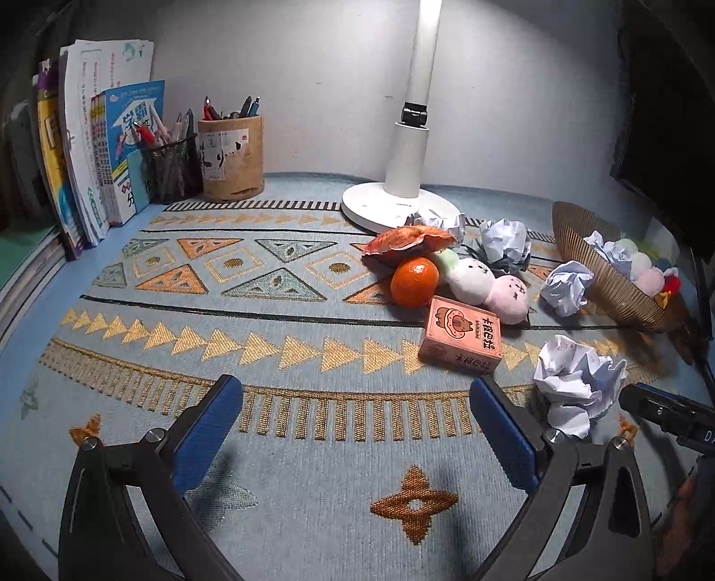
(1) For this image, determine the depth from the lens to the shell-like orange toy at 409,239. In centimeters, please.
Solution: ~19.5 cm.
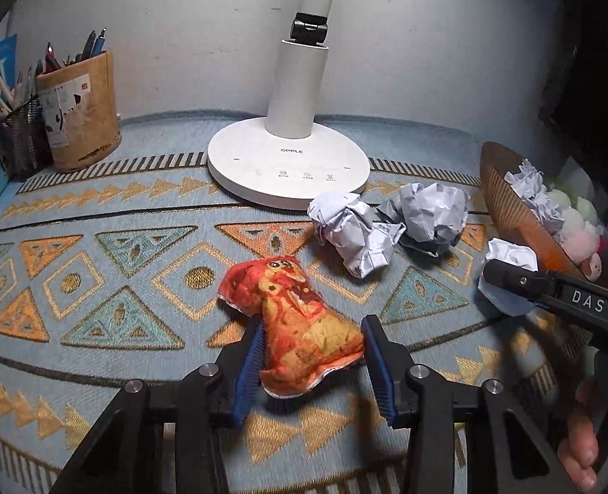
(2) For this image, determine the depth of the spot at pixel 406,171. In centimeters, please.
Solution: ~29.2 cm.
